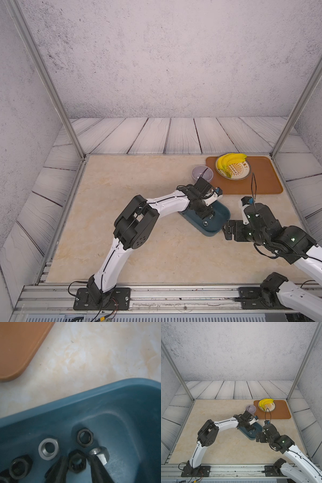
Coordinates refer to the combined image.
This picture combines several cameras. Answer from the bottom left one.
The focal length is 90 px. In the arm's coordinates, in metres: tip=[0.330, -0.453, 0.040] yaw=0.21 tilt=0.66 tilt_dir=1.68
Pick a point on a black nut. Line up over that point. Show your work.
Black nut: at (77, 462)
Spot straight below the gripper: (75, 455)
Offset right in the picture ≈ 0.003 m
Offset up in the picture ≈ -0.009 m
Picture right, in the arm's axes = (cos(yaw), sin(yaw)) = (cos(0.21), sin(0.21)) = (0.978, 0.208)
Picture up, in the arm's axes = (-sin(yaw), cos(yaw)) = (-0.208, 0.978)
Move = offset right × picture right + offset up × picture up = 0.003 × (0.978, 0.208) + (-0.009) × (-0.208, 0.978) = (0.005, -0.008) m
Target = tip + move = (0.330, -0.453) + (0.005, -0.008) = (0.335, -0.461) m
Distance to move = √(0.005² + (-0.008)²) = 0.009 m
Lined up before the move (within 0.02 m)? 0.009 < 0.02, so yes
